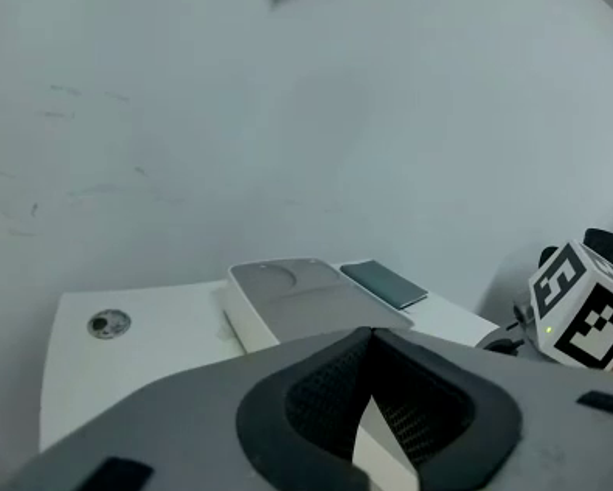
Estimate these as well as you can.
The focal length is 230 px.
Question: Determine whether the point at (x=394, y=50) is positioned farther from the camera than the point at (x=573, y=244).
Answer: Yes.

Question: I want to know how far the point at (x=425, y=94) is from the camera. (in inches) Tell me briefly.
Answer: 24.6 inches.

Question: Depth to the point at (x=174, y=143), please. (in inches) Tell me briefly.
Answer: It's 21.0 inches away.

Question: In this picture, how far from the camera is the point at (x=163, y=311)? (in inches) Tell me briefly.
Answer: 15.1 inches.

Question: Which has the larger depth value, the point at (x=573, y=268) or the point at (x=331, y=61)? Tell me briefly.
Answer: The point at (x=331, y=61).

Question: How long would a straight line from the point at (x=331, y=61) to the point at (x=394, y=50) be? (in inches) Tell me briefly.
Answer: About 9.0 inches apart.

